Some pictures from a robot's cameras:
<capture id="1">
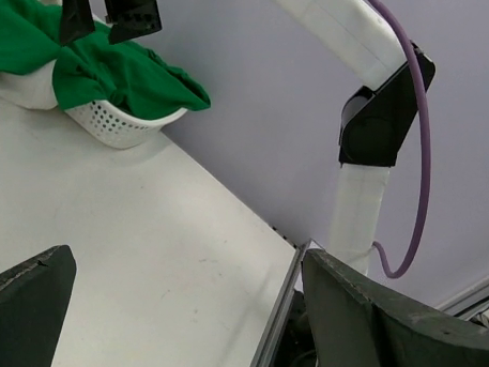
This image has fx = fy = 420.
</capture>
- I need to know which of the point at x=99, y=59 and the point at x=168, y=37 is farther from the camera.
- the point at x=168, y=37
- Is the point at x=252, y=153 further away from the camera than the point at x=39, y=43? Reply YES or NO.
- YES
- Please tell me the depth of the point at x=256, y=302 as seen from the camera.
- 680 mm
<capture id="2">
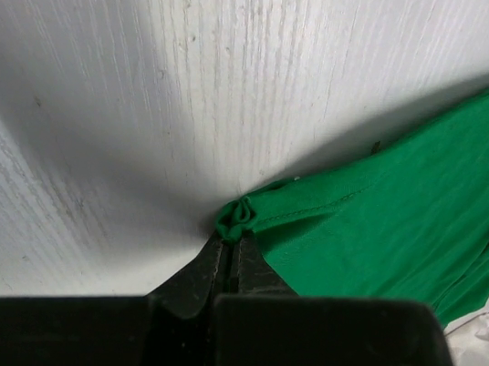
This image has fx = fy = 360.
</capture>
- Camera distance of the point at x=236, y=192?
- 137 mm
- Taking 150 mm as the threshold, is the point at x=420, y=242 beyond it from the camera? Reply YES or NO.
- YES
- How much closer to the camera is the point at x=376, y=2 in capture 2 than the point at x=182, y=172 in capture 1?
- 704 mm
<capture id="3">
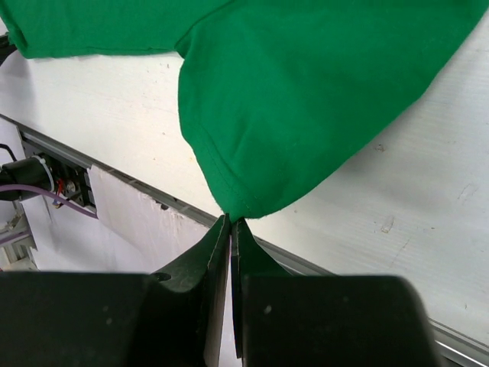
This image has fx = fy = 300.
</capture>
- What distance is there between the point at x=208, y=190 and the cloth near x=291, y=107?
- 129 mm
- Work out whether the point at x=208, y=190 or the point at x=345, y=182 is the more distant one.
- the point at x=208, y=190
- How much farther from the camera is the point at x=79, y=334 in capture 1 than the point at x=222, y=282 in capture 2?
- 355 mm
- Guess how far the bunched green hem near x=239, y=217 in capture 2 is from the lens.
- 141 mm
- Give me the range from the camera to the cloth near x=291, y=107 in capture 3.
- 191 mm
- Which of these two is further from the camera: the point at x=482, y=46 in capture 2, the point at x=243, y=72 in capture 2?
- the point at x=482, y=46 in capture 2
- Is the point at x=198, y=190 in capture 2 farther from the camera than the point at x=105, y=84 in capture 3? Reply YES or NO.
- NO
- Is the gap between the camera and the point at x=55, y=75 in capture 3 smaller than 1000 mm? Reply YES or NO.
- YES
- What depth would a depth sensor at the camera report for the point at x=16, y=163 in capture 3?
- 458 mm
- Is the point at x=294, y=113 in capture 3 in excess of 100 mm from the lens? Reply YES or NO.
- YES
